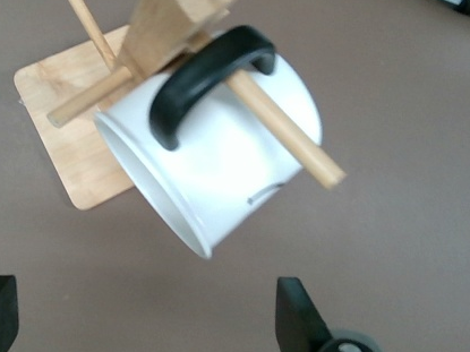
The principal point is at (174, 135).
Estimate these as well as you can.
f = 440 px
where's the black handle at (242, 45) relative to the fingertips? xyz in m, axes x right, y down, z forward
(0.037, -0.097, 0.006)
What move, in m along the camera axes (x right, y down, z forward), would bring the gripper's fingertips exactly to the white cup?
(0.024, -0.040, 0.031)
